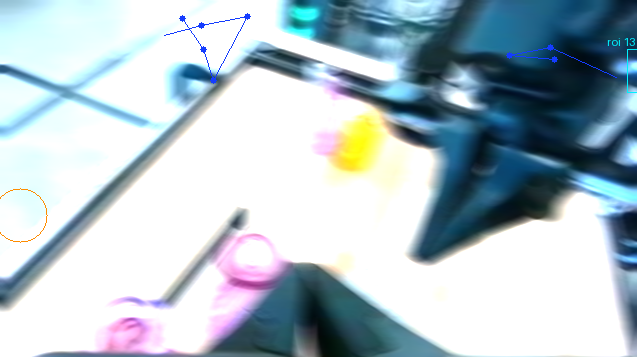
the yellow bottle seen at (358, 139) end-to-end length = 10.7 cm
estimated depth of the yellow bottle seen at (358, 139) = 61.4 cm
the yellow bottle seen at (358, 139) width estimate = 6.0 cm
